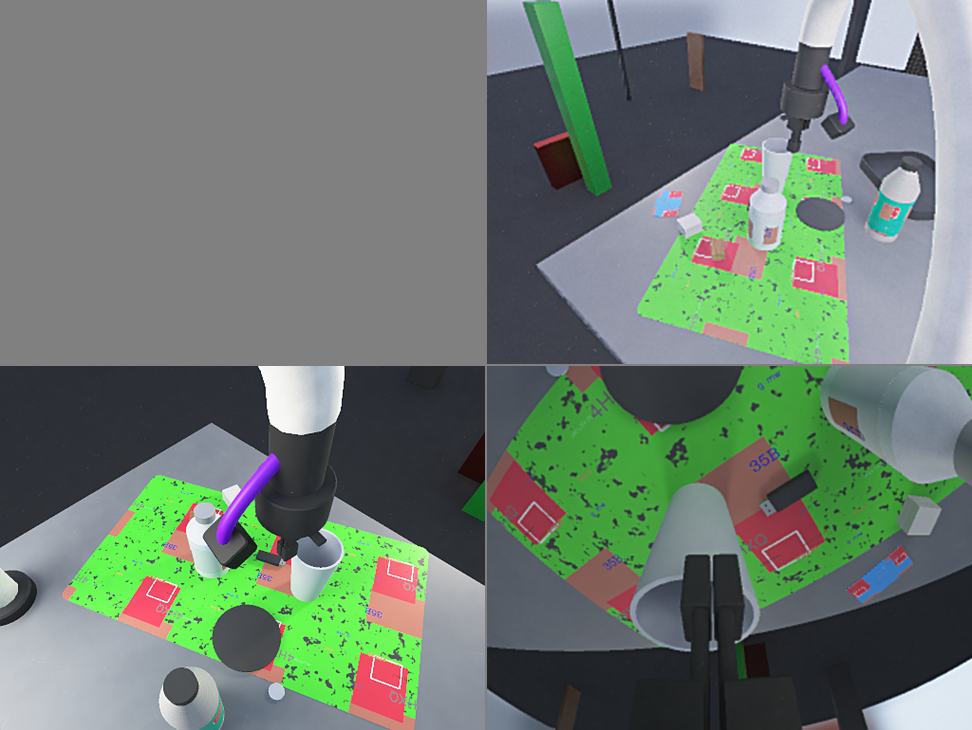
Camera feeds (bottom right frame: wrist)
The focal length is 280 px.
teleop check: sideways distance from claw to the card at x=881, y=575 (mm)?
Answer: 210 mm to the right
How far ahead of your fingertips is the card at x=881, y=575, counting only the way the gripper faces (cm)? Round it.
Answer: 13 cm
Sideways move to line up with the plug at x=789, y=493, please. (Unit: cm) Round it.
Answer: 6 cm to the right
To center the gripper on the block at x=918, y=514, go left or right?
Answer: right
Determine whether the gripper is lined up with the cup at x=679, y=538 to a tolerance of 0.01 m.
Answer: no
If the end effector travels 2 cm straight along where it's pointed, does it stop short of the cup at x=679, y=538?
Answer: yes
